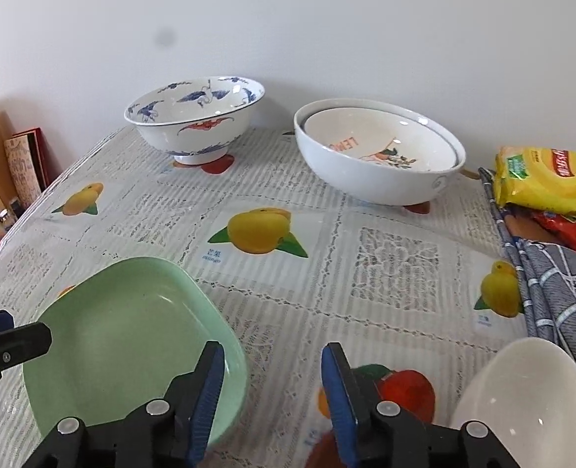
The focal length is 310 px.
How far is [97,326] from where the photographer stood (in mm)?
185

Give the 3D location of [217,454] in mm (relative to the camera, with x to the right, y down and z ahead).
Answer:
(-42, 132, 146)

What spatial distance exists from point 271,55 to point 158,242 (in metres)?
0.314

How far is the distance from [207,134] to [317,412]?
290 millimetres

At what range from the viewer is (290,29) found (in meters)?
0.364

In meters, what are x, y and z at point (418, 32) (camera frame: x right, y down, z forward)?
(0.178, -0.281, 0.324)

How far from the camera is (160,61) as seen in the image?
0.423 metres

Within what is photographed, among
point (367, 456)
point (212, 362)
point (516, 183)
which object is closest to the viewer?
point (367, 456)

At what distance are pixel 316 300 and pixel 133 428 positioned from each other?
18.5 centimetres

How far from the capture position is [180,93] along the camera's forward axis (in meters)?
0.407

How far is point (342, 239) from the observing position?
27.5 cm

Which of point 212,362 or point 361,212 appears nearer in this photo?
point 212,362

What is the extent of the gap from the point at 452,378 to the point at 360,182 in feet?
0.608

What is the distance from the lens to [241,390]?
0.144m

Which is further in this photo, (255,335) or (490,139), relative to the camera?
(490,139)

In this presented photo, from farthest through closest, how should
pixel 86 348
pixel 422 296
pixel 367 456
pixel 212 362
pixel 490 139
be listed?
pixel 490 139 > pixel 422 296 > pixel 86 348 > pixel 212 362 > pixel 367 456

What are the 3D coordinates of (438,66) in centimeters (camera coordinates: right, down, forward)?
(21.1, -24.3, 34.5)

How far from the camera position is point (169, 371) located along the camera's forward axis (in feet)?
0.563

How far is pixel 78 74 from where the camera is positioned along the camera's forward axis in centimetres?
44.8

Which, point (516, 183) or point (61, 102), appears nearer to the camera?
point (516, 183)

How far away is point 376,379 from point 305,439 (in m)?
0.064

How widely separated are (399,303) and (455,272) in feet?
0.244

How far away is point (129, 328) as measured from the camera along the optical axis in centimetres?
18.9
